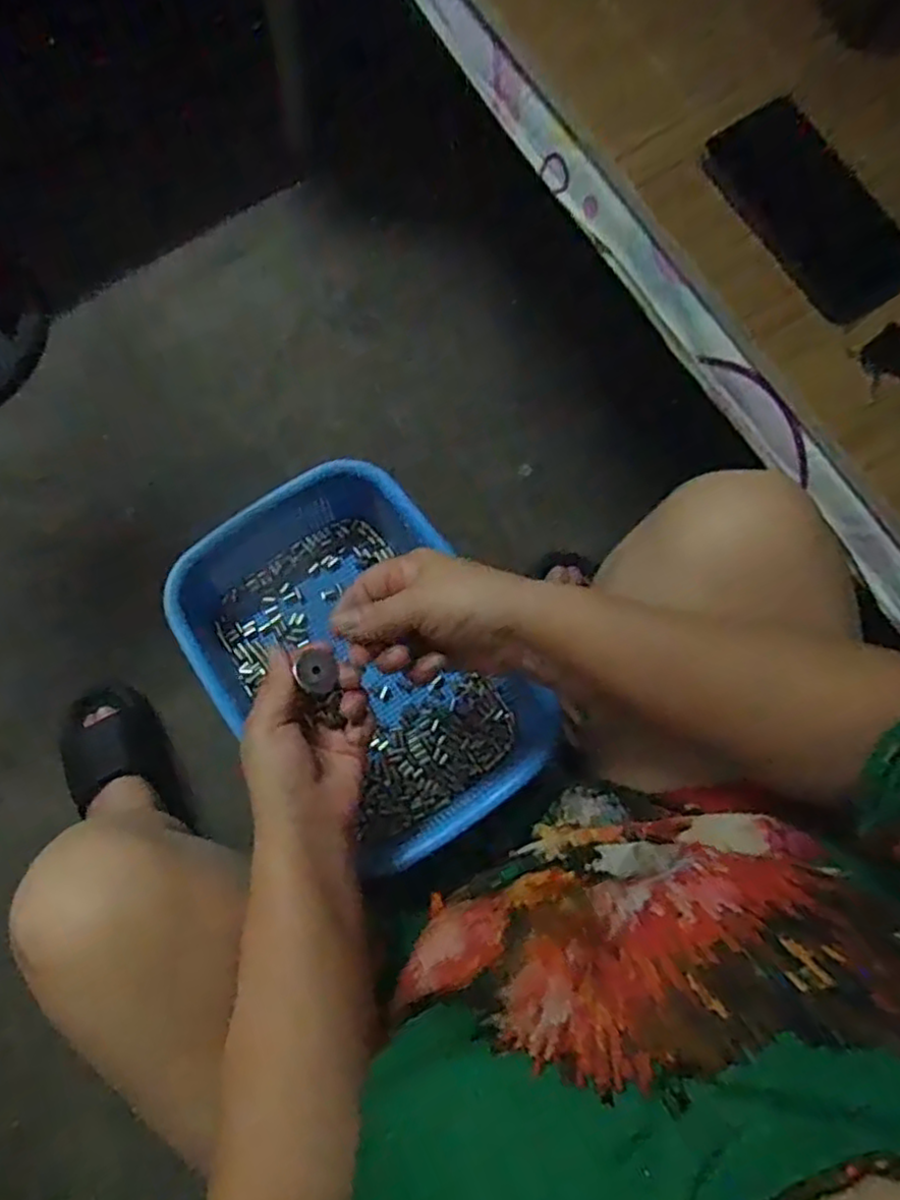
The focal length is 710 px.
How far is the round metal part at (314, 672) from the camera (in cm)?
45.4
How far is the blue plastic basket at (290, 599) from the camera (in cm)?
56.1
